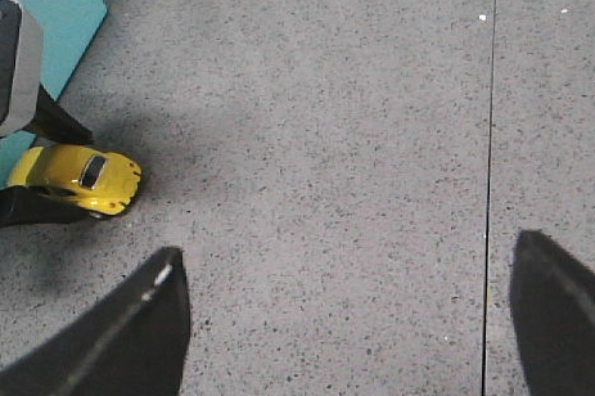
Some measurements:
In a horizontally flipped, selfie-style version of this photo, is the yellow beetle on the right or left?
right
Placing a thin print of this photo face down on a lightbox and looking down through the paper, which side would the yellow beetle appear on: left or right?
right
